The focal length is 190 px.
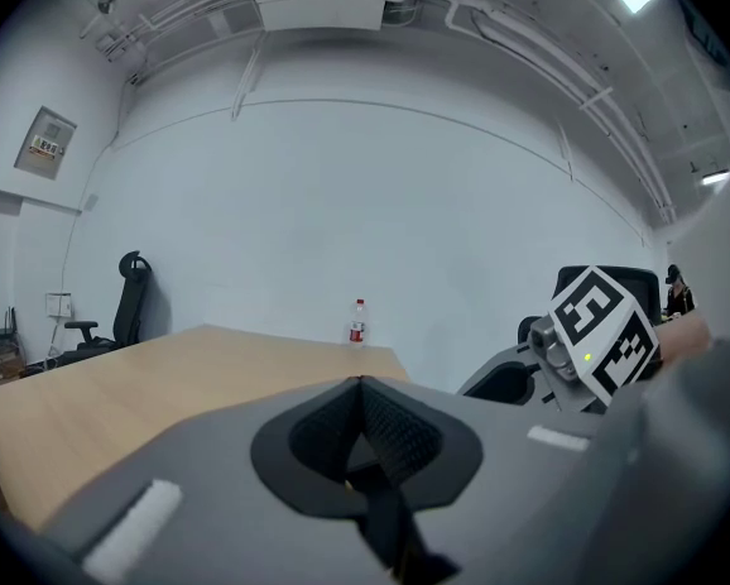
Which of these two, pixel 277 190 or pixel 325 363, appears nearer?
pixel 325 363

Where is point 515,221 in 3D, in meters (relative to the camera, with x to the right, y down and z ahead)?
(0.946, -0.435, 0.967)

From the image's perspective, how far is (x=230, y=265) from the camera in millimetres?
849

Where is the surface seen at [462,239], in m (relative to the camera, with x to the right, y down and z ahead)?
(0.528, -0.283, 0.939)

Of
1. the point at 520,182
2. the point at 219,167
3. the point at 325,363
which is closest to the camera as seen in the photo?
the point at 325,363

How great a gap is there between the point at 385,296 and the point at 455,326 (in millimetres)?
415

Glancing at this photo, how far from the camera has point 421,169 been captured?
2.971 ft

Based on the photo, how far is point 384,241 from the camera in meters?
0.906

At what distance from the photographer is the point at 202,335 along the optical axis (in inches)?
27.41

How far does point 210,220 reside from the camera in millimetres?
824

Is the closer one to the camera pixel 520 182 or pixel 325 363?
pixel 325 363

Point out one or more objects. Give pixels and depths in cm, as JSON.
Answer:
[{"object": "bottle", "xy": [356, 321], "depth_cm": 85.4}]

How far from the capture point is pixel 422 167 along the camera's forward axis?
906 millimetres

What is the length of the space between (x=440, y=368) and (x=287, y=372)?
777mm

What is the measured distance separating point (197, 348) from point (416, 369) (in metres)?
0.991

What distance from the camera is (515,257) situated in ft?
3.197

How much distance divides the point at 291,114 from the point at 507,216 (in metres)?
1.448

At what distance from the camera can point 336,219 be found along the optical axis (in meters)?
0.882
